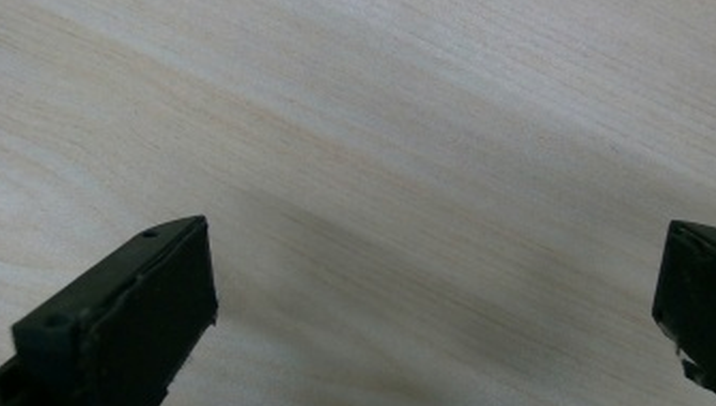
Question: Distance of the point at (x=263, y=295) from camera < 5.4 centimetres? (Y/N)
Answer: N

Question: Distance of the point at (x=475, y=52) from camera < 20 centimetres? (Y/N)
Answer: Y

Question: Distance of the point at (x=146, y=189) from camera < 5 centimetres? (Y/N)
Answer: N

